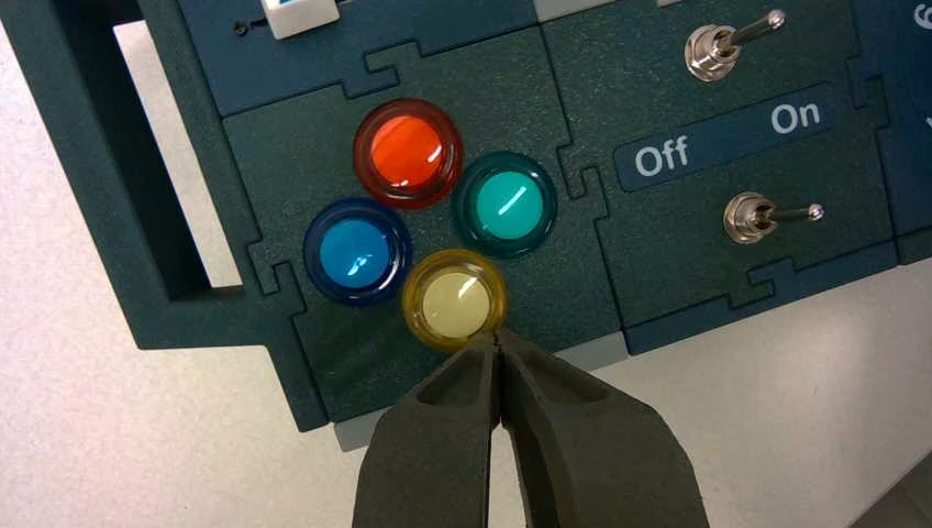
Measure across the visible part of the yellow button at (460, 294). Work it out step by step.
Physical size ≈ 3.3 cm
Opposite edges: (405, 322), (501, 274)
Apparent size = √((501 - 405)² + (322 - 274)²) = 107 px
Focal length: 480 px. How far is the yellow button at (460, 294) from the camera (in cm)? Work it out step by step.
Distance = focal length × physical size / apparent size = 480 × 3.3 / 107 = 14.8 cm
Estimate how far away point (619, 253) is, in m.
0.153
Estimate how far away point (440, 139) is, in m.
0.138
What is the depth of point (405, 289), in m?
0.147
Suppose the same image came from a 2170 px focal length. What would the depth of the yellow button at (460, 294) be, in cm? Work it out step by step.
Distance = focal length × physical size / apparent size = 2170 × 3.3 / 107 = 66.9 cm
